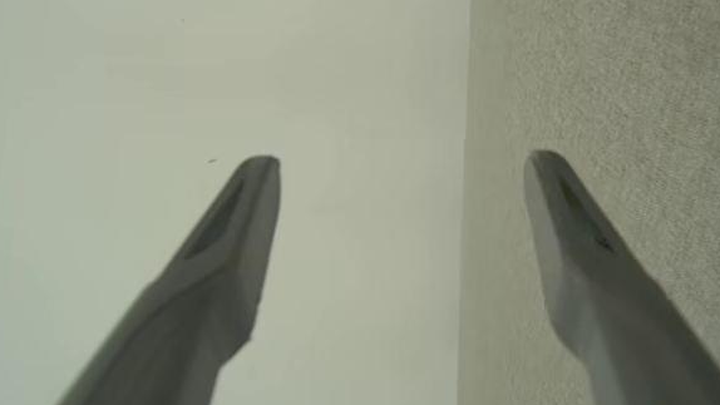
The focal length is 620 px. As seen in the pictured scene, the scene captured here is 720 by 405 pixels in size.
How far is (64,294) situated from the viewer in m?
0.82

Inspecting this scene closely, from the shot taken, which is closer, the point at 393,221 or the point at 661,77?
the point at 661,77

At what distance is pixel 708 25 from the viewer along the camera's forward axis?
149 millimetres

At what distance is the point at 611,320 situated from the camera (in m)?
0.08

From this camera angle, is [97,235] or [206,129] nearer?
[206,129]

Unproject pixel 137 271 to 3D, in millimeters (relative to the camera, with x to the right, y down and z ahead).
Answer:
(-273, 83, 801)

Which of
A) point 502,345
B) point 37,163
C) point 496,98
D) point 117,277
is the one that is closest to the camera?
point 496,98

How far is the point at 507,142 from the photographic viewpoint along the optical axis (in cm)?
32.8

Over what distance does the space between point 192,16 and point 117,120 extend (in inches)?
5.85

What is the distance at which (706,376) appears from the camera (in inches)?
2.69

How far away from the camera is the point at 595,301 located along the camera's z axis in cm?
8.1

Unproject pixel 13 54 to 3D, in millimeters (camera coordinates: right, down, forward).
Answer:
(-338, -146, 626)

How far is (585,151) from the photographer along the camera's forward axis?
23.0 cm

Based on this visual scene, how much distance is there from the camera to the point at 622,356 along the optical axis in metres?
0.07

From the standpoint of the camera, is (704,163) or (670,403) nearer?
(670,403)

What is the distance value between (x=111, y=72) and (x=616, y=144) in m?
0.56

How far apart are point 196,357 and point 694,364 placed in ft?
0.20

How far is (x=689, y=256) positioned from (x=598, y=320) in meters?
0.12

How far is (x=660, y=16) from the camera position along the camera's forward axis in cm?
16.8

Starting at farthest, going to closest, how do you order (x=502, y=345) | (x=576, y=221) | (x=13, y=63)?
(x=13, y=63) → (x=502, y=345) → (x=576, y=221)

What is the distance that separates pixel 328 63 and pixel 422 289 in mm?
356

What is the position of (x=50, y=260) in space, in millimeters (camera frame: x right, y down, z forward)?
(-371, 68, 788)

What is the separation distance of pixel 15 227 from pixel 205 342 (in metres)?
0.77
